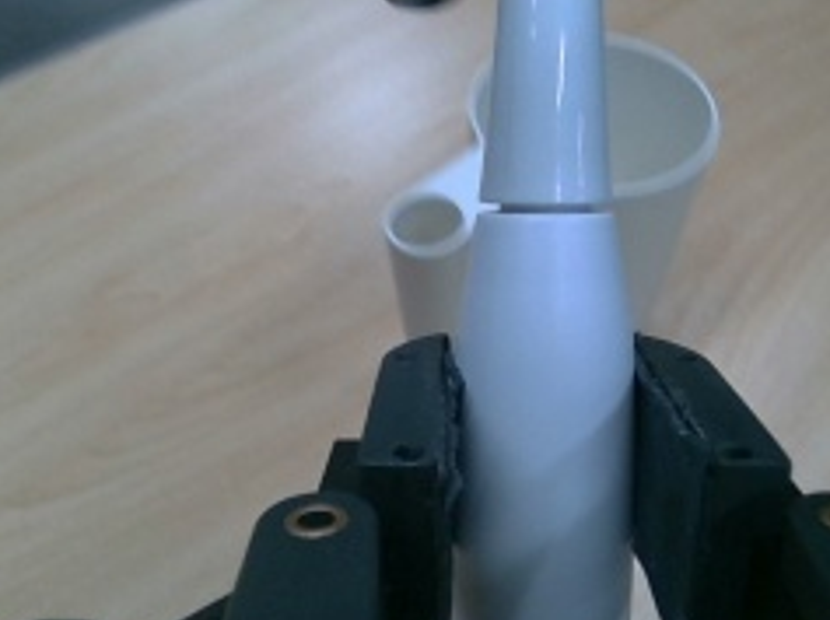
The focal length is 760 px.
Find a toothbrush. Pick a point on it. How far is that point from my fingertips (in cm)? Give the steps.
Where the fingertips would meet: at (528, 401), depth ≈ 11.2 cm
Toothbrush: at (544, 338), depth ≈ 9.0 cm
Ahead = object depth - fingertip depth = 9.0 - 11.2 = -2.2 cm
Right of the fingertips ≈ 0.0 cm
Down from the fingertips ≈ -0.9 cm
Distance = √(ahead² + right² + down²) = √((-2.2)² + 0.0² + (-0.9)²) = 2.4 cm
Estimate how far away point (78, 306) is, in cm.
31.0
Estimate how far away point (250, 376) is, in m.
0.29
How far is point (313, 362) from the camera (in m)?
0.29
